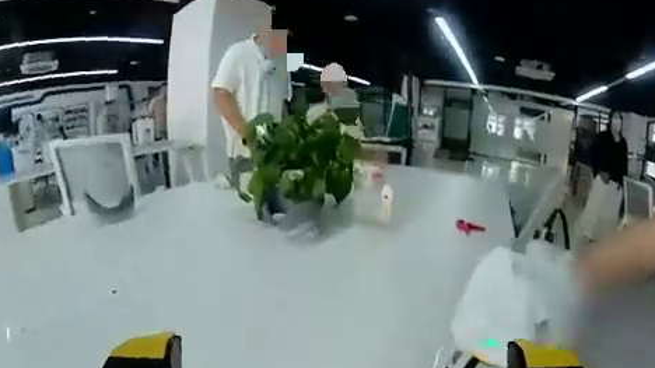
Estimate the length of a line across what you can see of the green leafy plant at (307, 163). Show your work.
Physical span ≈ 25.1 cm
Edge pixels: (253, 165), (352, 163)
Span in the image = √((352 − 253)² + (165 − 163)²) = 99 px
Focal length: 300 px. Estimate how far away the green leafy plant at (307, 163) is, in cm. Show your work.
Distance = focal length × physical span / span in the image = 300 × 25.1 / 99 = 76.1 cm
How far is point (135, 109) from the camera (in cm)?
364.4
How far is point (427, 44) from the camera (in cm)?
395.6
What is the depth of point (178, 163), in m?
2.85
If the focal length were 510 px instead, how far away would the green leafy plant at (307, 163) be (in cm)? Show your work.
Distance = focal length × physical span / span in the image = 510 × 25.1 / 99 = 129.3 cm
